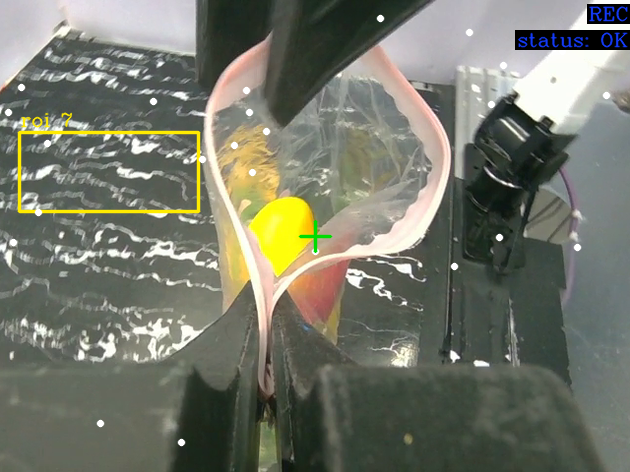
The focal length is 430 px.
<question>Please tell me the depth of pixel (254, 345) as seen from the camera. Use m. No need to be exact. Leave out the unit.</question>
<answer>0.09</answer>
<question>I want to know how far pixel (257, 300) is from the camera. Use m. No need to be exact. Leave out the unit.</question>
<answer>0.11</answer>
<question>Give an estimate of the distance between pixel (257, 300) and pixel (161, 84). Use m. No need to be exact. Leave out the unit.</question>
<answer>0.68</answer>
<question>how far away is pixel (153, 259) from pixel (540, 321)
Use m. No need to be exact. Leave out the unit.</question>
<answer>0.44</answer>
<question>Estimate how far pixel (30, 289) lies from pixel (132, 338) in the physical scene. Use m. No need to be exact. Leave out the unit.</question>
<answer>0.14</answer>
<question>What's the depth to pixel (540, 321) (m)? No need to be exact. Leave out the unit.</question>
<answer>0.48</answer>
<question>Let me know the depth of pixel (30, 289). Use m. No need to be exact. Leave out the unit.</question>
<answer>0.46</answer>
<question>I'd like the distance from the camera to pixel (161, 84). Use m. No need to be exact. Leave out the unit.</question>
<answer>0.69</answer>
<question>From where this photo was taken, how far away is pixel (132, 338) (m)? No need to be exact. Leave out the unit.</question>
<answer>0.43</answer>
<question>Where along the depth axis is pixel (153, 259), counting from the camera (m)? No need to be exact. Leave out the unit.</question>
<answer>0.49</answer>
